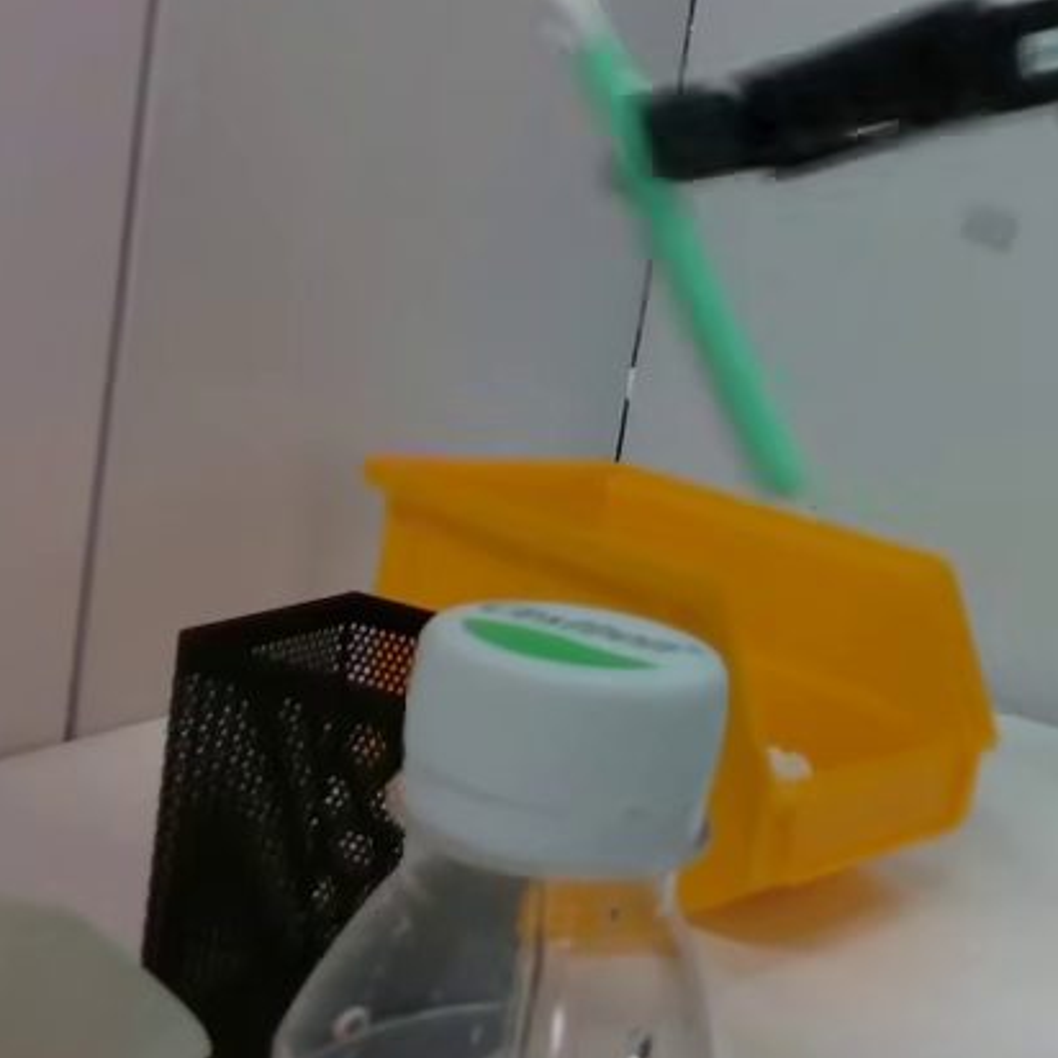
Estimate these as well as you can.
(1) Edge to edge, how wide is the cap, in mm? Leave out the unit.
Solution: 29
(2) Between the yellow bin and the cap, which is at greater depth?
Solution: yellow bin
